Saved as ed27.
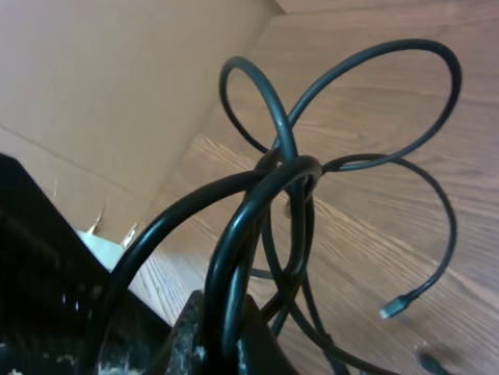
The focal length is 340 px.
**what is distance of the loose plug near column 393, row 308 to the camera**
Roughly 411 mm from the viewpoint.

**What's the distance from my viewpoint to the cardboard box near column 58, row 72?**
The cardboard box near column 58, row 72 sits about 672 mm away.

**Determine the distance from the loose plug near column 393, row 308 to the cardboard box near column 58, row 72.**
732 mm

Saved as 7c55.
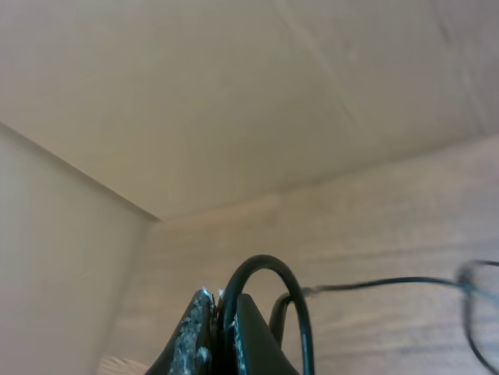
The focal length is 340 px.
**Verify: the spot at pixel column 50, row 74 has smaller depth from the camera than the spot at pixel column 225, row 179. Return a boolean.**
True

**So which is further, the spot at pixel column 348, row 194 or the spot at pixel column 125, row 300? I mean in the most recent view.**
The spot at pixel column 125, row 300 lies farther out.

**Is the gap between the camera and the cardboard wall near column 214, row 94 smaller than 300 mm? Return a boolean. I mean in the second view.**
False

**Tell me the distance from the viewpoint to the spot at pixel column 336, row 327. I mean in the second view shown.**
Close to 498 mm.

